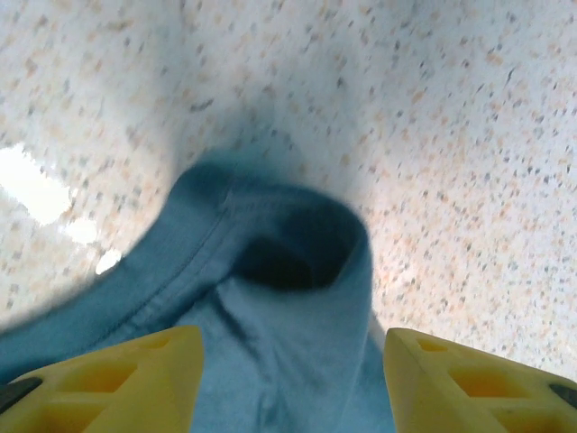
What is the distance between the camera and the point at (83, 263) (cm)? 13.1 cm
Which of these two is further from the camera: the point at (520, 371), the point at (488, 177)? the point at (488, 177)
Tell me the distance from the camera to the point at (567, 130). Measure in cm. 15.4 cm
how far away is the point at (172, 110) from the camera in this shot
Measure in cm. 11.8 cm
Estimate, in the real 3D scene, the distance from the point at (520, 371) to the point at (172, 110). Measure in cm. 11.8 cm
